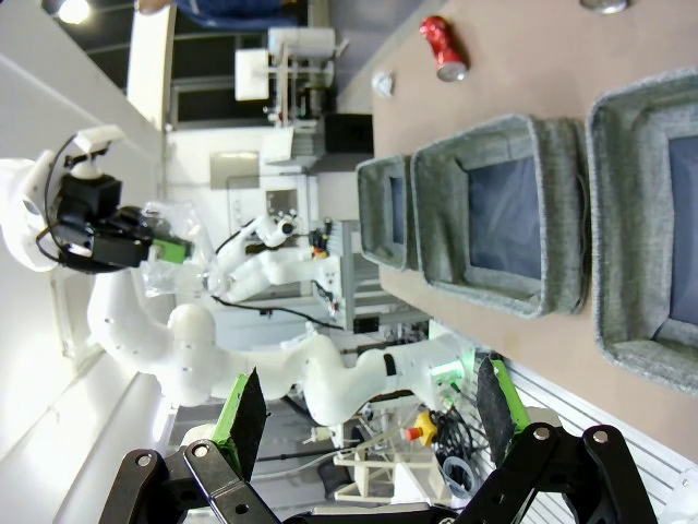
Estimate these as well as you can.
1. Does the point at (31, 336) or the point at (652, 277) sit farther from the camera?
The point at (31, 336)
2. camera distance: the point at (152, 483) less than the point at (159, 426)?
Yes
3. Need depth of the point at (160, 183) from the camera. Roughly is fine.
~5.3m
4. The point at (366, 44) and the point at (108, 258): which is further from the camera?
The point at (366, 44)
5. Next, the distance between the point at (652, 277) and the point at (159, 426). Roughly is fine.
~4.7m
